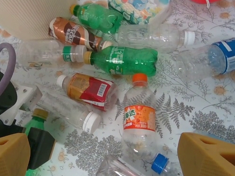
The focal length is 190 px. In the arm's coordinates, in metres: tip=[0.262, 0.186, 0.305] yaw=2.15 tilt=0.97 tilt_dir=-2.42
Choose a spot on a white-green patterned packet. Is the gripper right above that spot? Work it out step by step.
White-green patterned packet: pixel (140, 1)
Where the gripper would land: (134, 165)
Gap right in the image: about 0.047 m
Gap up in the image: about 0.347 m
Image right, in the arm's axes = (cos(yaw), sin(yaw)) = (cos(2.15), sin(2.15)) = (-0.547, 0.837)
Image up, in the arm's axes = (-sin(yaw), cos(yaw)) = (-0.837, -0.547)
Move = gap right * image right + gap up * image up = 0.047 * (-0.547, 0.837) + 0.347 * (-0.837, -0.547) = (-0.316, -0.150) m
Goal = tip + move = (0.262, 0.186) + (-0.316, -0.150) = (-0.054, 0.036) m
Distance to move = sqrt((-0.316)^2 + (-0.150)^2) = 0.350 m
Lined up (within 0.02 m)? 0.350 >= 0.02, so no
